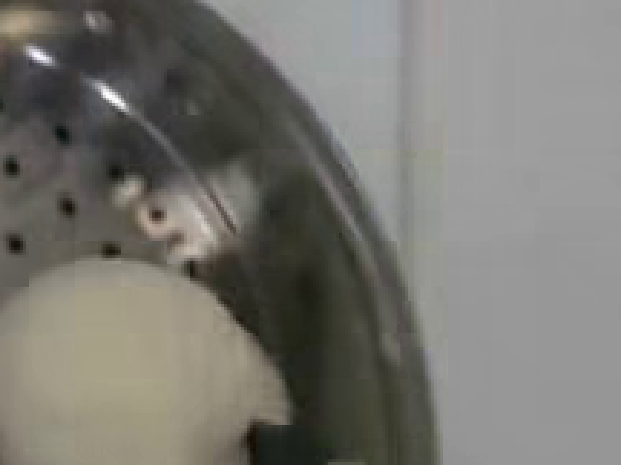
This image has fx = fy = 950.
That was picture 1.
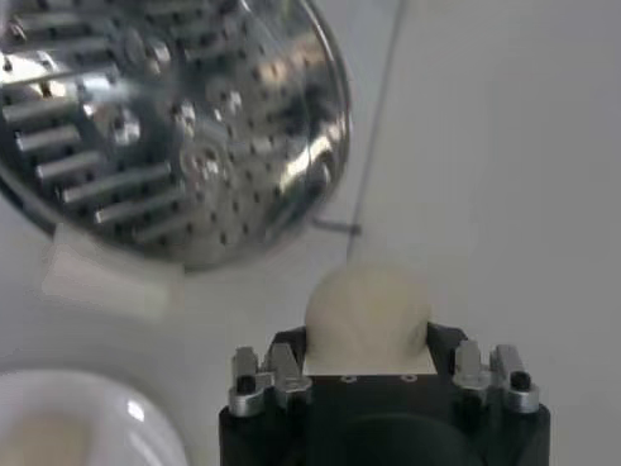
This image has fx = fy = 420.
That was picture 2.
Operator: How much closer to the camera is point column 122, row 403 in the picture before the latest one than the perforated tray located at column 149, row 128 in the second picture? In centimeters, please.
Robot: 15.0
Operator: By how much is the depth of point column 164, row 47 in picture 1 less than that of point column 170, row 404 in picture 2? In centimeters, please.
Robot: 18.5
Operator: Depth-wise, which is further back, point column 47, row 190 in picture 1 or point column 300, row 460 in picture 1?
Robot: point column 47, row 190 in picture 1
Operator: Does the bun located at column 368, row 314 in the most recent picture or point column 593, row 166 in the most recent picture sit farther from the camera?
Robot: point column 593, row 166 in the most recent picture
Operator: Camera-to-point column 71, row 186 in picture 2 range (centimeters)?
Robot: 34.3
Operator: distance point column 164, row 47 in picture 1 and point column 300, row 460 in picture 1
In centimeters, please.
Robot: 14.7
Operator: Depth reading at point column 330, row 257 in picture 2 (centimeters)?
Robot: 63.4
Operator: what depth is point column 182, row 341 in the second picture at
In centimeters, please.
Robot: 51.1
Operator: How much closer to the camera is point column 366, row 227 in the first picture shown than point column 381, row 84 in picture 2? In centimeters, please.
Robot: 38.6
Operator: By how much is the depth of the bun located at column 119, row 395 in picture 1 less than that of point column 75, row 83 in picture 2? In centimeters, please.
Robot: 12.5
